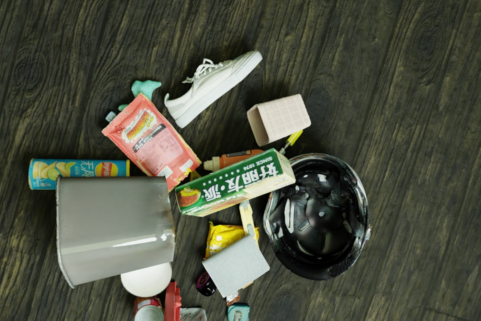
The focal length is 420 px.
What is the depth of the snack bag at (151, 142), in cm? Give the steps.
Edge pixels: (121, 111), (187, 177)
Physical span parallel to the image plane ~ 20.6 cm
Span in pixels = sqrt((187 - 121)**2 + (177 - 111)**2) = 93 px
Depth = focal length * physical span / span in pixels = 420 * 20.6 / 93 = 93.0 cm
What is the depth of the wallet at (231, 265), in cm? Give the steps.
Edge pixels: (212, 280), (260, 251)
Physical span parallel to the image plane ~ 13.0 cm
Span in pixels = sqrt((260 - 212)**2 + (280 - 251)**2) = 56 px
Depth = focal length * physical span / span in pixels = 420 * 13.0 / 56 = 97.5 cm
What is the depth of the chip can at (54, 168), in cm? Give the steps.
Edge pixels: (28, 174), (129, 174)
Physical span parallel to the image plane ~ 22.3 cm
Span in pixels = 129 - 28 = 101 px
Depth = focal length * physical span / span in pixels = 420 * 22.3 / 101 = 92.7 cm
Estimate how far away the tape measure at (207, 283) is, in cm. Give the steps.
Edge pixels: (199, 275), (212, 295)
Physical span parallel to the image plane ~ 5.5 cm
Span in pixels = sqrt((212 - 199)**2 + (295 - 275)**2) = 24 px
Depth = focal length * physical span / span in pixels = 420 * 5.5 / 24 = 96.2 cm
